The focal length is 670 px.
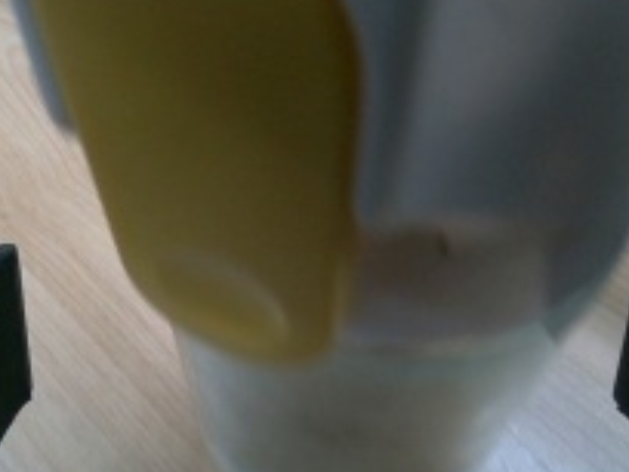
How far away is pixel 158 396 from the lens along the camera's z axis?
172 millimetres

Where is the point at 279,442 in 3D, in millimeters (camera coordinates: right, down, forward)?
(-6, 34, 112)

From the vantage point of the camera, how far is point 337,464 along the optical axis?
0.420 feet

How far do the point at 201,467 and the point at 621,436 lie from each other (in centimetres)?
10.2

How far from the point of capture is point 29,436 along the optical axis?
0.535ft

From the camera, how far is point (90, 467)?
0.159 metres

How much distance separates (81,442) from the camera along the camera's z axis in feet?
0.535

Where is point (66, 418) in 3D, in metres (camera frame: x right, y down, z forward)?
(-0.064, 0.046, 0.167)

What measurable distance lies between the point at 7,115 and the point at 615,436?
0.219 metres

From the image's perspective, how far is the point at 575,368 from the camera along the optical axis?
18.0cm

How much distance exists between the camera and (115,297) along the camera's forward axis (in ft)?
0.625

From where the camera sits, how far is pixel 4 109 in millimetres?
240

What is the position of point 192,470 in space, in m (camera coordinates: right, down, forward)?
(-0.030, 0.056, 0.160)

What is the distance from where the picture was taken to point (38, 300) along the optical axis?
0.189 metres
